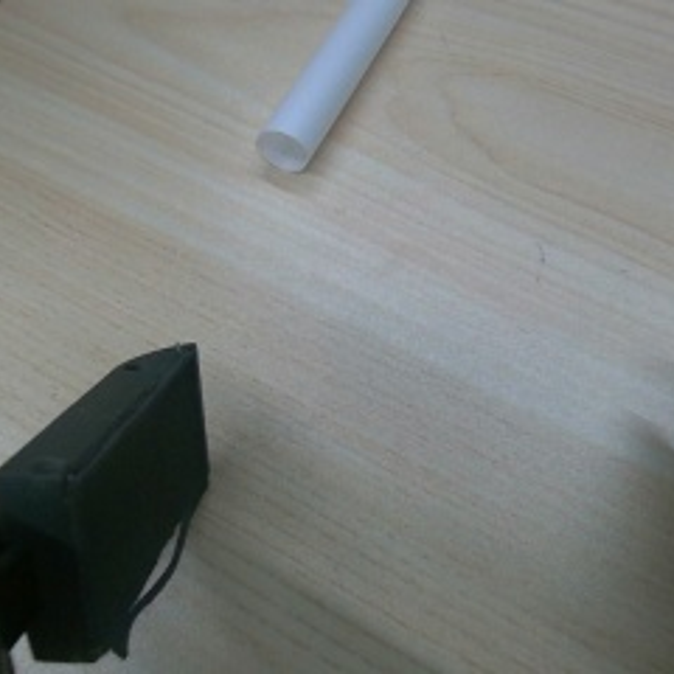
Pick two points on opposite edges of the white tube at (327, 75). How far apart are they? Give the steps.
Actual size ≈ 1.1 cm
Edges: (310, 64), (353, 91)
Apparent size = √((353 − 310)² + (91 − 64)²) = 51 px
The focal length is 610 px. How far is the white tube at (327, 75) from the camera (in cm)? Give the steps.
Distance = focal length × actual size ÷ apparent size = 610 × 1.1 ÷ 51 = 13.2 cm
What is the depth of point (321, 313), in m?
0.117
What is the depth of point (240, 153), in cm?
13.7
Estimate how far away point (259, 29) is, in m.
0.157
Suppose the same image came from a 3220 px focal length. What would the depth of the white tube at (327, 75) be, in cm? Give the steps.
Distance = focal length × actual size ÷ apparent size = 3220 × 1.1 ÷ 51 = 69.5 cm
